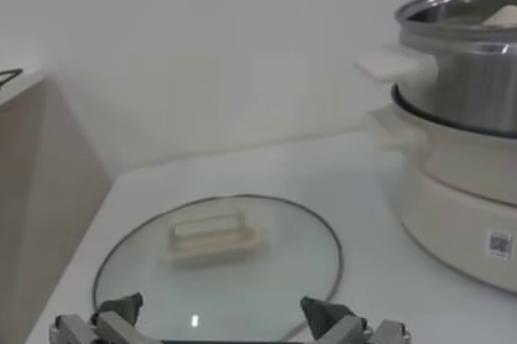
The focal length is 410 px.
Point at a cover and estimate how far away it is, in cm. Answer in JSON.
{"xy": [218, 265], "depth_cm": 46.1}
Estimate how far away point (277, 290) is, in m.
0.410
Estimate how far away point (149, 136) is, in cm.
73.3
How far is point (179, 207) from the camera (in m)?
0.591
